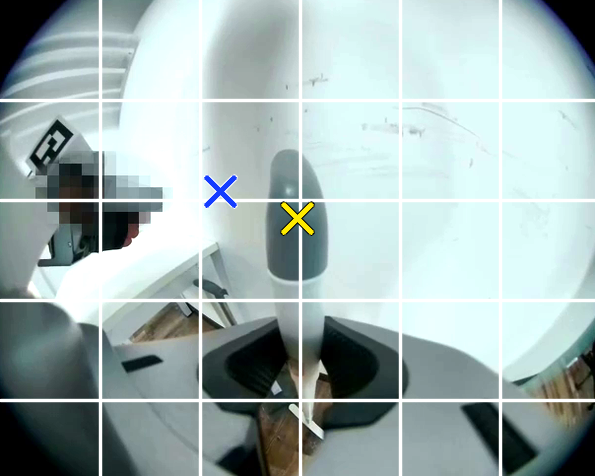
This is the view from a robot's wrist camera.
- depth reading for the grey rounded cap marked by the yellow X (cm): 6
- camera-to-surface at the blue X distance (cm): 33
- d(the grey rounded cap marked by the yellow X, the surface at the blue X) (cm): 34
